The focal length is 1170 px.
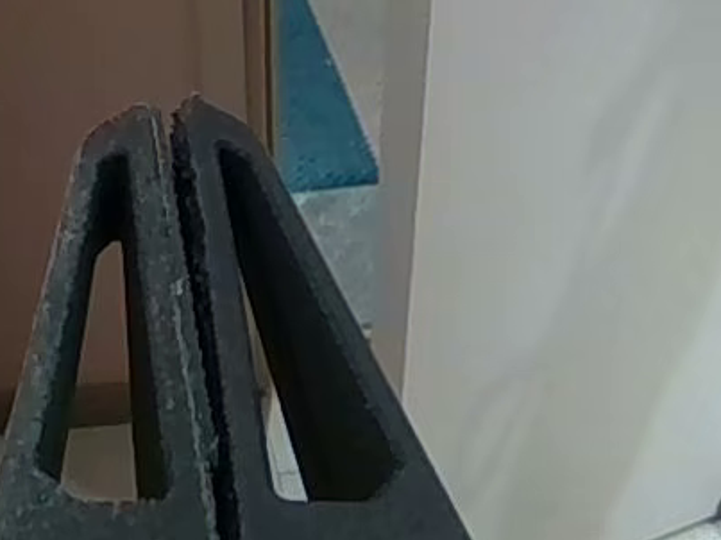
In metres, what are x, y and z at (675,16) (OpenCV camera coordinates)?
(0.164, -0.138, 0.688)

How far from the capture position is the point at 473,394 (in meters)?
0.807

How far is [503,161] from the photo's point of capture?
2.275ft

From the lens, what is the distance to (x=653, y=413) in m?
0.914

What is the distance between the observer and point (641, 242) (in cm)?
79.3

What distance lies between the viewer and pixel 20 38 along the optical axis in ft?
2.858

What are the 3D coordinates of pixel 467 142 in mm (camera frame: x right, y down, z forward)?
(55, -71, 673)

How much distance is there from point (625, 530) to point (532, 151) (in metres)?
0.409

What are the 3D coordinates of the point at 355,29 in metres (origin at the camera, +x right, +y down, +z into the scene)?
(-0.012, -0.346, 1.714)

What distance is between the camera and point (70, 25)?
2.882ft

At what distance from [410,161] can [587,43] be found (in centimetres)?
11.1

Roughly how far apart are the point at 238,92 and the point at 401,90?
0.865ft

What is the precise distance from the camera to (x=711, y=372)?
0.914m

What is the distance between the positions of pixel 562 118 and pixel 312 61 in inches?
39.21

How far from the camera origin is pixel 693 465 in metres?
0.983

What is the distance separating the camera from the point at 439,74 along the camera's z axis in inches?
24.96

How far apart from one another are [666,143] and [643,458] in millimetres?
290
